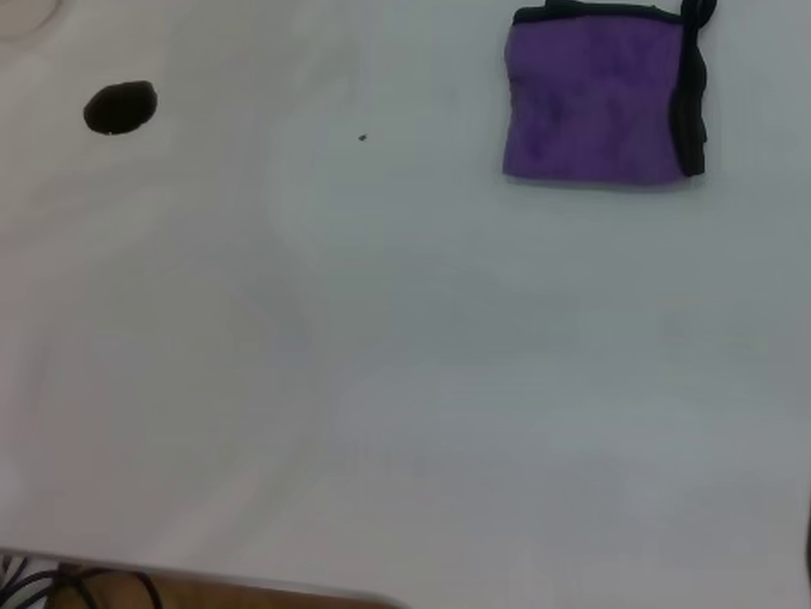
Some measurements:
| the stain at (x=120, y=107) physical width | 4.2 cm |
